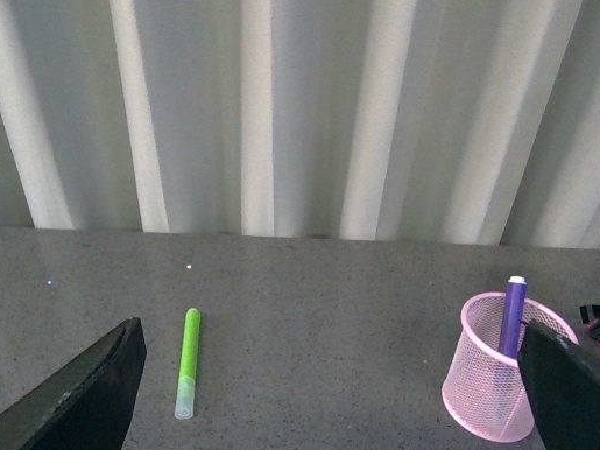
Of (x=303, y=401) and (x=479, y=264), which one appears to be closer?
(x=303, y=401)

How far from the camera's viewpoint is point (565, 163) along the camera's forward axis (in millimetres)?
647

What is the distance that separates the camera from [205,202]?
0.69 metres

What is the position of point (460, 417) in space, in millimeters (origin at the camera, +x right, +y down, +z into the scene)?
(144, 173, 413)

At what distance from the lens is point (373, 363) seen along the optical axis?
1.546 feet

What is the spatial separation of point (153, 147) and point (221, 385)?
31.7 cm

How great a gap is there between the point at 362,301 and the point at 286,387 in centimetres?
16.5

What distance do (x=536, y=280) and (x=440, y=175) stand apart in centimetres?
19.3

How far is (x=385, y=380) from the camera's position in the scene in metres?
0.45

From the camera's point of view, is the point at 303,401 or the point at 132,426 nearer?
the point at 132,426

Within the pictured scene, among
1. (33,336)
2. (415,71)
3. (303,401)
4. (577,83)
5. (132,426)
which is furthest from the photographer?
(577,83)

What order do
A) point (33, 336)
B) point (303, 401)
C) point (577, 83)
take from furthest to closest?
1. point (577, 83)
2. point (33, 336)
3. point (303, 401)

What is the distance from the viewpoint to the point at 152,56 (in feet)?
1.76

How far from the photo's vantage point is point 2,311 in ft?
1.65

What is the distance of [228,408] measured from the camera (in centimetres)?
41.0

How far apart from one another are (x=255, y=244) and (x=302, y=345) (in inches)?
8.26

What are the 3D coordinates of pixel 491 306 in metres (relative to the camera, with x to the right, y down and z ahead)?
(0.171, 0.073, 0.419)

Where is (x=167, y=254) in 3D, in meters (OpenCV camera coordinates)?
(-0.180, 0.040, 0.622)

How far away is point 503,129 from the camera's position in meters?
0.61

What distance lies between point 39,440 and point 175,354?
42.3cm

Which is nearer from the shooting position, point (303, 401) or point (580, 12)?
point (303, 401)

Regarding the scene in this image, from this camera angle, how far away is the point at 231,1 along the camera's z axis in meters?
0.54

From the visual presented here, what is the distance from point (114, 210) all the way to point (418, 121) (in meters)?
0.46
